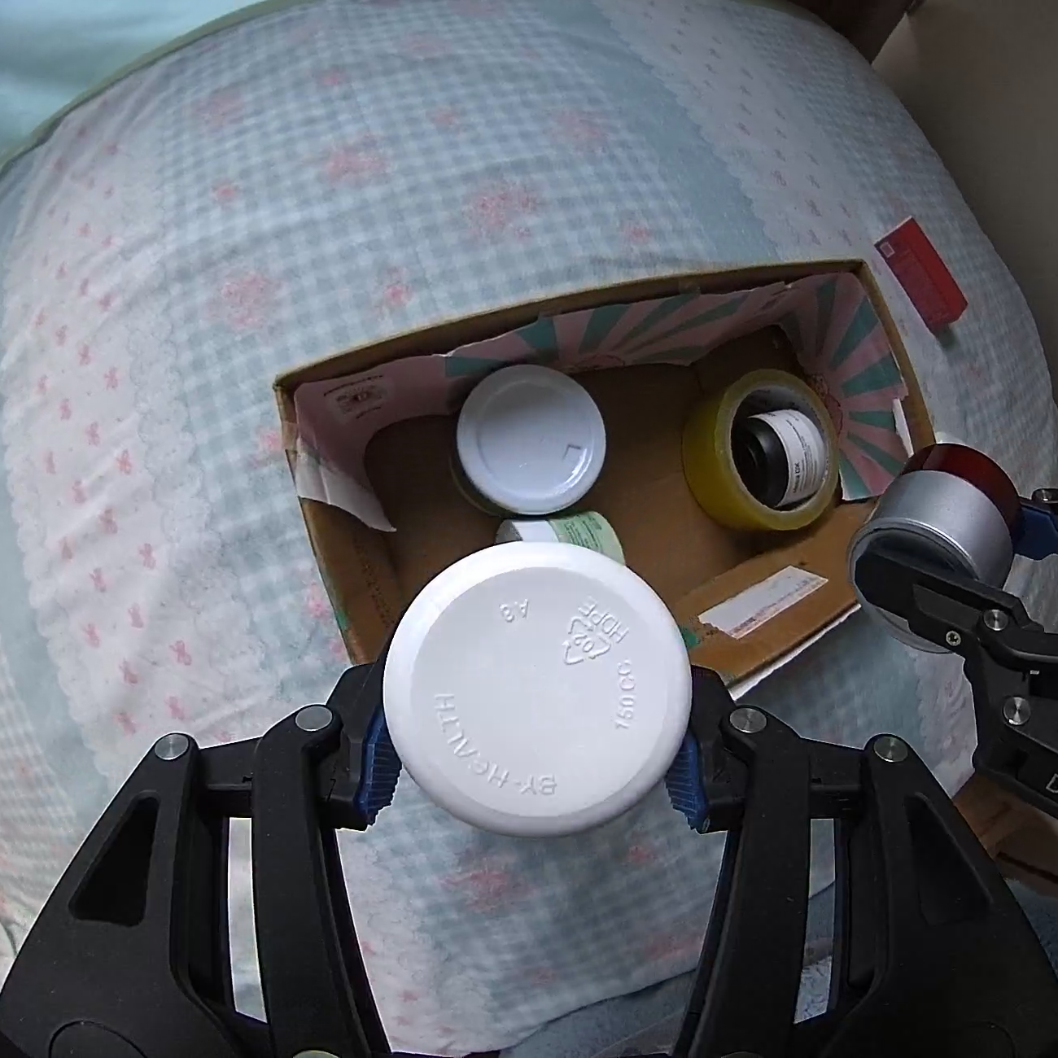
Input: right or left: where does the white-lidded jar near (530, 431) have to go to get to the cardboard box near (697, 563)?
Output: right
Input: Left or right: which way does the cardboard box near (697, 563) travel to reach the red carton near (909, 255) in this shot?
Output: right
Input: From the camera's view, compared with the yellow tape roll near (715, 483), is the red carton near (909, 255) right or left?
Output: right
Input: Considering only the image's vertical axis, to reach the cardboard box near (697, 563), which way does the red carton near (909, 255) need to move?
Output: down
Input: Is the white-lidded jar near (530, 431) small enough across to fit between gripper fingers set to 5 centimeters? (yes/no)
Output: no
